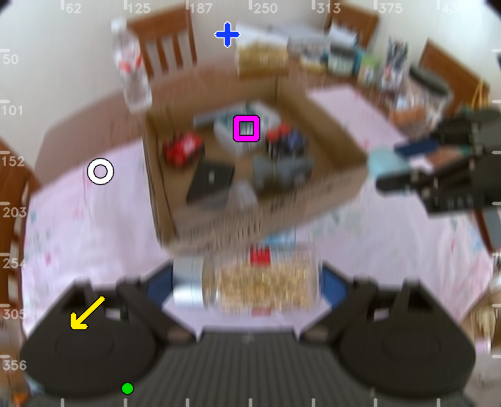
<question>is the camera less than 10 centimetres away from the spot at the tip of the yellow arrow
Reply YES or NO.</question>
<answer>YES</answer>
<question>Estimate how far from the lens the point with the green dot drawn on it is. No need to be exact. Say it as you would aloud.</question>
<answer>Four centimetres</answer>
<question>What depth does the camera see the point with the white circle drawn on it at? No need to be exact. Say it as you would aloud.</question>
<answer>Thirty-five centimetres</answer>
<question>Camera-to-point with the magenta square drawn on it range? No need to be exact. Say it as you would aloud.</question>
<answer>Thirty-one centimetres</answer>
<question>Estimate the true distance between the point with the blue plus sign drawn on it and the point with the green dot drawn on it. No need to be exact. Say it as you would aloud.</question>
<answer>One hundred forty-six centimetres</answer>
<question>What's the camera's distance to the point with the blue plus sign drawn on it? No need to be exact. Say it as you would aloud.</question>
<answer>One hundred five centimetres</answer>
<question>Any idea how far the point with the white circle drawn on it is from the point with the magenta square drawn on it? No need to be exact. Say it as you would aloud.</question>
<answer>Twenty-seven centimetres</answer>
